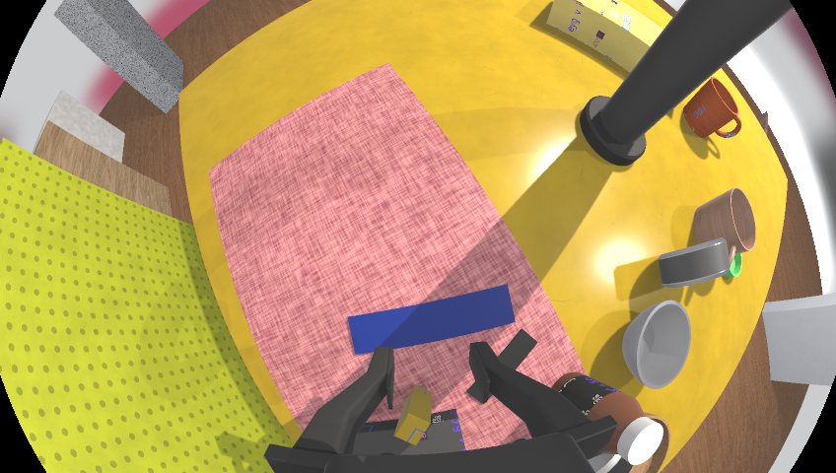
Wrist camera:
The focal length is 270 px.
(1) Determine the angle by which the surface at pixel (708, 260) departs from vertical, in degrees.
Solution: Around 58°
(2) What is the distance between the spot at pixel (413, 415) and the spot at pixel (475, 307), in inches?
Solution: Around 4.1 inches
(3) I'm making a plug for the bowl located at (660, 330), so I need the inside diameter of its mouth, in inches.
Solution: Around 3.1 inches
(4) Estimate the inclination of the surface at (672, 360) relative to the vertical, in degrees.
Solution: Around 16°
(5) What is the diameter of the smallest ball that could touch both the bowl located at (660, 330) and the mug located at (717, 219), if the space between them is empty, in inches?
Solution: Around 3.0 inches
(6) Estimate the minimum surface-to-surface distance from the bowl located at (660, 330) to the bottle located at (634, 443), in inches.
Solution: Around 1.2 inches
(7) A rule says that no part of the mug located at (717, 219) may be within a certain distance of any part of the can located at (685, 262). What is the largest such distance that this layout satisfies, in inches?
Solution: Around 0.2 inches
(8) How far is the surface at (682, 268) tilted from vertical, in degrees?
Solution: Around 18°
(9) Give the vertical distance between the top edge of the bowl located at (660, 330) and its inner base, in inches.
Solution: Around 1.6 inches
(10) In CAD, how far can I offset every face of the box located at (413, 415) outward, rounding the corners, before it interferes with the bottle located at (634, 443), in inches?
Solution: Around 4.3 inches
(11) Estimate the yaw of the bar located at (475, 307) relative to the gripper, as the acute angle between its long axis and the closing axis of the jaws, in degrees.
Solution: Around 9°
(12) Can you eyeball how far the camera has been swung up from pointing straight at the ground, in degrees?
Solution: Around 13°
